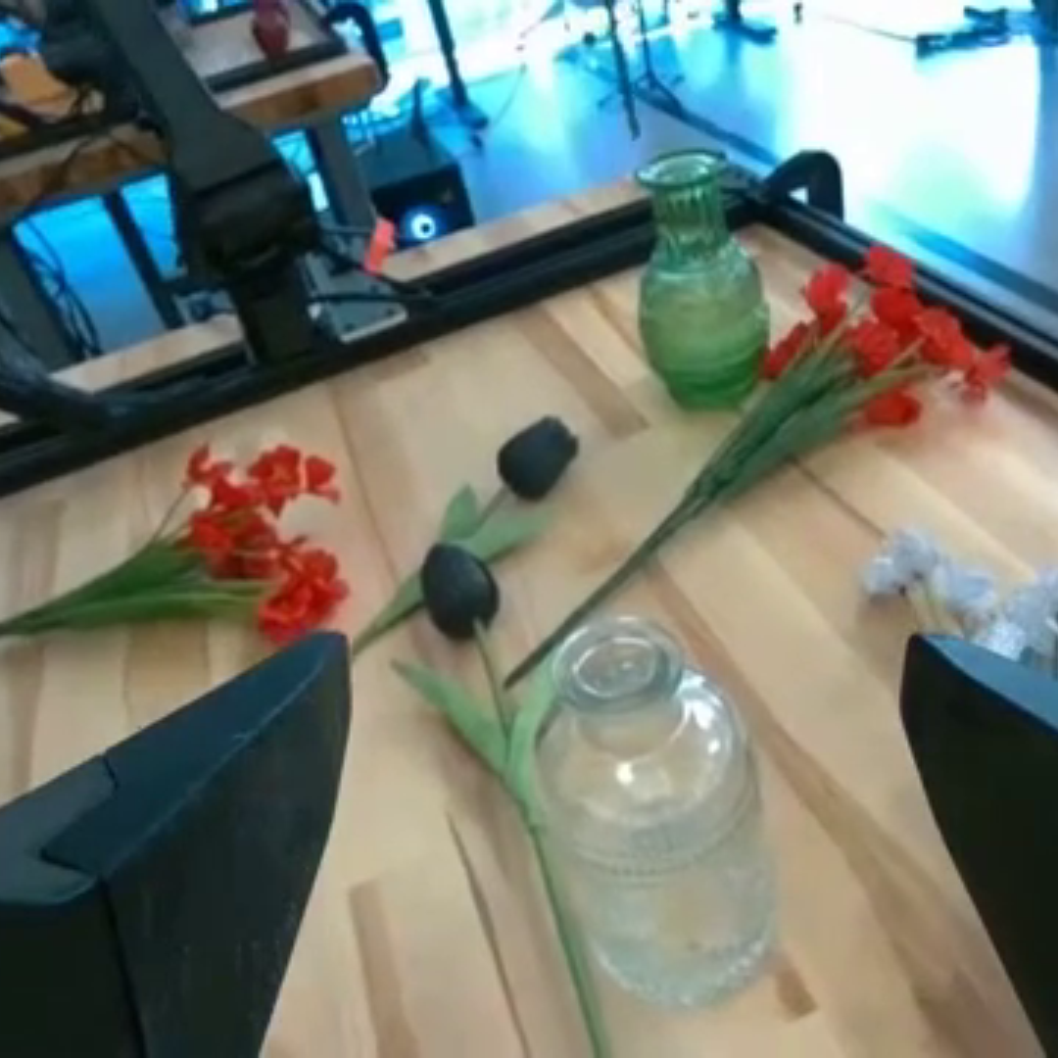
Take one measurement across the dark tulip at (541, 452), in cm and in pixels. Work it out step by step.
Physical size ≈ 4.8 cm
Edges: (506, 488), (568, 426)
Size in pixels = √((568 − 506)² + (488 − 426)²) = 88 px
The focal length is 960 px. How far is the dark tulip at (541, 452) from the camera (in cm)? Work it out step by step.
Depth = focal length × physical size ÷ size in pixels = 960 × 4.8 ÷ 88 = 52.4 cm
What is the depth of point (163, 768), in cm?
7.1
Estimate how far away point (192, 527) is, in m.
0.482
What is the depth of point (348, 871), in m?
0.360
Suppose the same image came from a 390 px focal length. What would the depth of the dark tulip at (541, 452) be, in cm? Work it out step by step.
Depth = focal length × physical size ÷ size in pixels = 390 × 4.8 ÷ 88 = 21.3 cm
